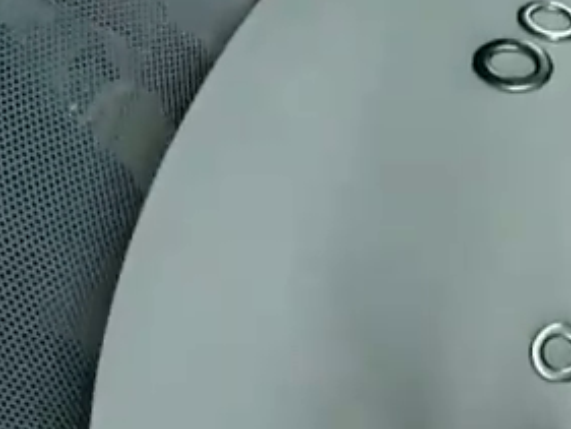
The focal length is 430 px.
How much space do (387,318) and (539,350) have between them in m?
0.050

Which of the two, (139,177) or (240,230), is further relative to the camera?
(139,177)

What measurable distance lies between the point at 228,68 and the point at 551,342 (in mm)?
211

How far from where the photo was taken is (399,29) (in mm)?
202

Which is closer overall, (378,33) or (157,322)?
(157,322)

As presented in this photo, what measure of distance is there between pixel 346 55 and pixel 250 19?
0.294 ft

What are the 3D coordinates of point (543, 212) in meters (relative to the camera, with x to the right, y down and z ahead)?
(0.087, -0.003, 0.128)

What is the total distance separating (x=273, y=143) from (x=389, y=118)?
0.051 m

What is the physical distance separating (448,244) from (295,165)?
7.2cm

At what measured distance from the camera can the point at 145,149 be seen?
24.5cm

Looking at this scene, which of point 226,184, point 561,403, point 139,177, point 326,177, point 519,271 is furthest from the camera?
point 139,177

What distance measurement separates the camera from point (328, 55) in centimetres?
20.8

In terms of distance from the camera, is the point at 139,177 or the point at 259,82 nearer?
the point at 259,82

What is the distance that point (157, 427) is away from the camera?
151 millimetres

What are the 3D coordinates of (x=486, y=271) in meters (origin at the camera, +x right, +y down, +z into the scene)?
(0.065, 0.018, 0.127)

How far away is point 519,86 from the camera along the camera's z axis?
0.515 feet

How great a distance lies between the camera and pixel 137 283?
18.6cm

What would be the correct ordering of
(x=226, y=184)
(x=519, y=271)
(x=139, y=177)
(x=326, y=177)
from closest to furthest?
(x=519, y=271)
(x=326, y=177)
(x=226, y=184)
(x=139, y=177)

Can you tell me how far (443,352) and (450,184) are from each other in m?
0.062

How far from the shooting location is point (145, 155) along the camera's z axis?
0.802 ft

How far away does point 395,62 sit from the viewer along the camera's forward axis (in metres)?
0.189

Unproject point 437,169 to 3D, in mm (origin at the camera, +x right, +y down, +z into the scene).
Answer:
(55, -17, 152)

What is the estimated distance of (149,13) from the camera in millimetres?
232
